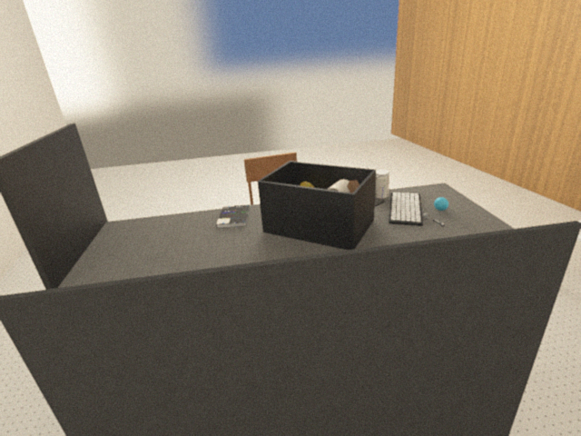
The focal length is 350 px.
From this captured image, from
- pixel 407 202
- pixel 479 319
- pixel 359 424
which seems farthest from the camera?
pixel 407 202

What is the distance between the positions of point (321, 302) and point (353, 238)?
28.3 cm

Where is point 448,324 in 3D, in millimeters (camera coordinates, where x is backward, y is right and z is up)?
(-1165, 525, -354)

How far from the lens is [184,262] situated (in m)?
1.254

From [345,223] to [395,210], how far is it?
1.218 ft

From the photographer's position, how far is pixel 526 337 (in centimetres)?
124.6

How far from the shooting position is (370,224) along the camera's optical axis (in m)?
1.414

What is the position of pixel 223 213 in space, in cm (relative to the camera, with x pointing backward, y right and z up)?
(-156.8, -29.8, 2.2)

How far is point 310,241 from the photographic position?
1.321 meters

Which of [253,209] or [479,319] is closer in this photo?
[479,319]

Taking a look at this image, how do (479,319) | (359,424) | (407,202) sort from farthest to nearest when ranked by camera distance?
(407,202) > (359,424) > (479,319)

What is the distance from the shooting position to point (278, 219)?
1.351 metres

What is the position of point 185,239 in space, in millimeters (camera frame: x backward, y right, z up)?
(-1410, -421, -86)

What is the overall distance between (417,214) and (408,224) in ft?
0.246

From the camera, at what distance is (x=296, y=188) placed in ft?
4.101

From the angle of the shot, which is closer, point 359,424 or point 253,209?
point 359,424

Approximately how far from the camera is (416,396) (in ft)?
4.292

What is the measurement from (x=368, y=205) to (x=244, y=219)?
0.520 metres

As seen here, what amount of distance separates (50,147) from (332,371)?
48.89 inches

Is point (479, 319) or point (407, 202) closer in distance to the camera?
point (479, 319)

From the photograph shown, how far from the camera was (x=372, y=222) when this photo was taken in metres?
1.431

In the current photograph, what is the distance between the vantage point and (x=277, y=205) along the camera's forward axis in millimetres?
1325

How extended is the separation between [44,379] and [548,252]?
1565 millimetres
